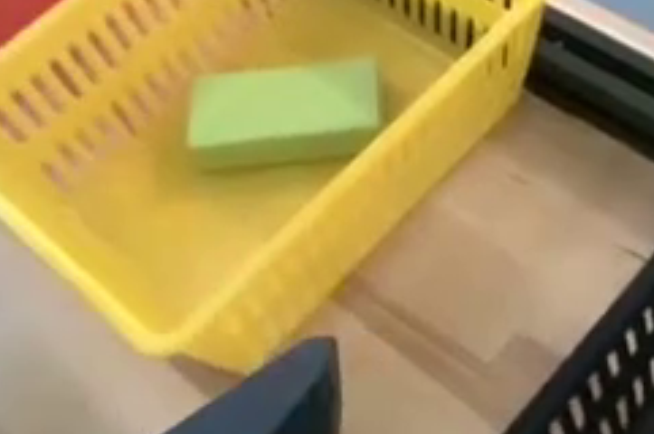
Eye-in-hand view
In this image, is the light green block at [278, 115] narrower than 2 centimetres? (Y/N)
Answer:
N.
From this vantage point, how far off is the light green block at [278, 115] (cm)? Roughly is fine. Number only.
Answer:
28
